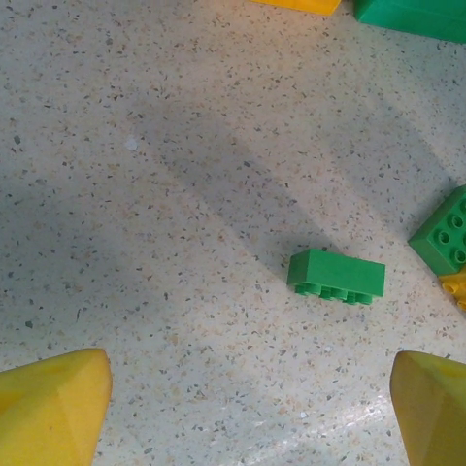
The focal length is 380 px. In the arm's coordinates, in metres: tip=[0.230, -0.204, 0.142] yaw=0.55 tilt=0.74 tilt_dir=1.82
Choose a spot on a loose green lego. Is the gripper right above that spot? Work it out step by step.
Loose green lego: pixel (337, 275)
Where the gripper would land: (192, 341)
Offset right in the picture ≈ 0.075 m
Offset up in the picture ≈ 0.037 m
Picture right, in the arm's axes = (cos(yaw), sin(yaw)) = (cos(0.55), sin(0.55)) = (0.853, 0.523)
Picture up, in the arm's axes = (-sin(yaw), cos(yaw)) = (-0.523, 0.853)
Move = offset right × picture right + offset up × picture up = 0.075 × (0.853, 0.523) + 0.037 × (-0.523, 0.853) = (0.045, 0.071) m
New position = tip + move = (0.230, -0.204) + (0.045, 0.071) = (0.275, -0.133) m
Distance to move = √(0.045² + 0.071²) = 0.084 m
Lined up (within 0.02 m)? 0.084 ≥ 0.02, so no
